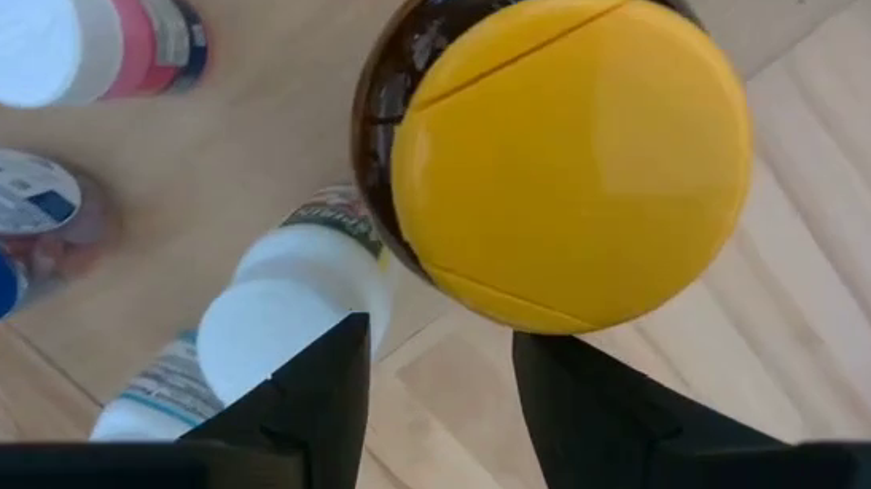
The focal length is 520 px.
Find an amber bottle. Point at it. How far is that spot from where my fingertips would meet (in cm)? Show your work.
Where the fingertips would meet: at (448, 332), depth ≈ 10.9 cm
Amber bottle: at (562, 153), depth ≈ 6.4 cm
Ahead = object depth − fingertip depth = 6.4 − 10.9 = -4.5 cm
Right of the fingertips ≈ 1.0 cm
Down from the fingertips ≈ -3.0 cm
Total distance = √(ahead² + right² + down²) = √((-4.5)² + 1.0² + (-3.0)²) = 5.5 cm
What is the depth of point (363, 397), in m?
0.093
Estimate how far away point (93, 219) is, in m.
0.206
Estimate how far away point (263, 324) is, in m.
0.126
